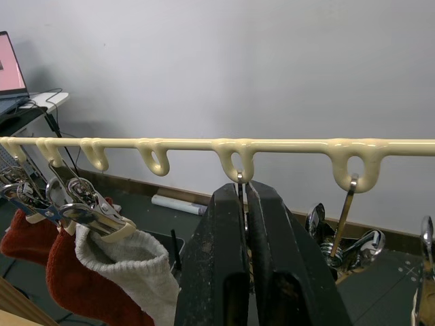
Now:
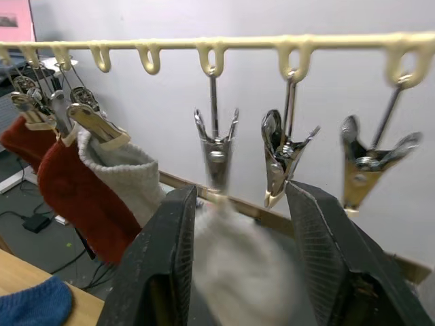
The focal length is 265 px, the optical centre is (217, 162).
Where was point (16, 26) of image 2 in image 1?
[2, 68]
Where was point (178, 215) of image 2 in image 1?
on the gripper
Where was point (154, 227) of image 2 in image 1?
on the gripper
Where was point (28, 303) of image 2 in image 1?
out of view
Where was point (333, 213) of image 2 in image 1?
on the gripper
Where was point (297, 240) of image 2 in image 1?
on the gripper
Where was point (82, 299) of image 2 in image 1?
out of view
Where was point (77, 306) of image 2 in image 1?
out of view
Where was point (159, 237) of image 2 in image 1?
on the gripper
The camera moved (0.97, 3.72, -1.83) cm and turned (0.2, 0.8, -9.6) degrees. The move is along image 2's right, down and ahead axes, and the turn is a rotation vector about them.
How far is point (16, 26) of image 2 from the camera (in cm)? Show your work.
Match in image 1: (2, 68)
Lens distortion: too large to triangulate
Depth by eye ≈ 92.7 cm
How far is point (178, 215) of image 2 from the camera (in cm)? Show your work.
Match in image 1: it moves with the camera, so can't triangulate
Depth by eye ≈ 7.4 cm
